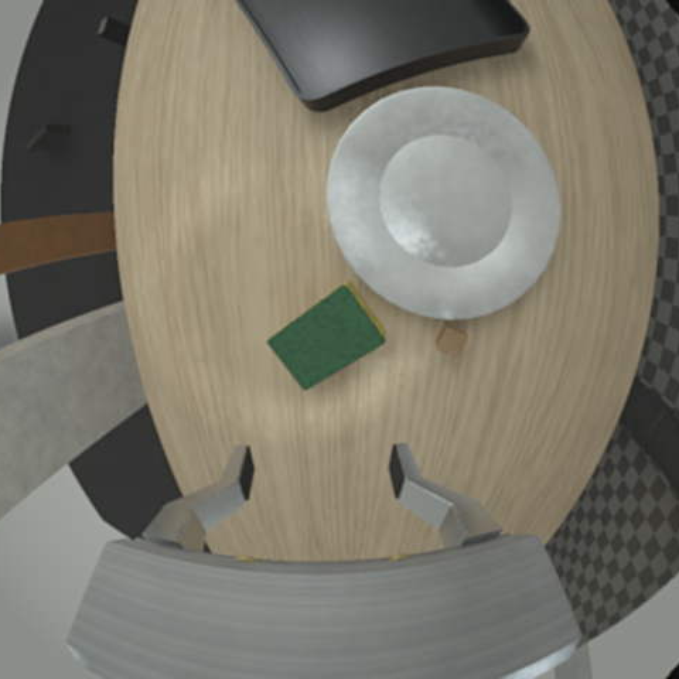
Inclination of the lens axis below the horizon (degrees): 67 degrees
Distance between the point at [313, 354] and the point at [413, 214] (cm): 18.5 centimetres
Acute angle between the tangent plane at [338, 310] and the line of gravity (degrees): 90 degrees
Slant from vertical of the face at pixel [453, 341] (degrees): 89 degrees
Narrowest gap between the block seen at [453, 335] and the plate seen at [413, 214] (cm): 0.7 centimetres
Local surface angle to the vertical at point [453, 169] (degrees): 90 degrees
